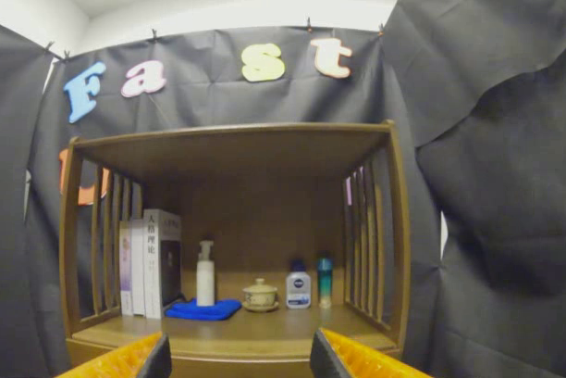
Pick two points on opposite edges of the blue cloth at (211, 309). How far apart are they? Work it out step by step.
Physical span ≈ 15.8 cm
Endpoints: (167, 309), (237, 309)
Span in pixels = 237 - 167 = 70 px
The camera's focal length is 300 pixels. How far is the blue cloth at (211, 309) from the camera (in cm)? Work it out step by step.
Distance from the camera = focal length * physical span / span in pixels = 300 * 15.8 / 70 = 67.7 cm
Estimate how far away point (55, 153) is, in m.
1.152
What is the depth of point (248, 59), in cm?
123.1
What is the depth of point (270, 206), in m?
0.770
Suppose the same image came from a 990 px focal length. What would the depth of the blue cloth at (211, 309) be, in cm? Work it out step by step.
Distance from the camera = focal length * physical span / span in pixels = 990 * 15.8 / 70 = 223.5 cm
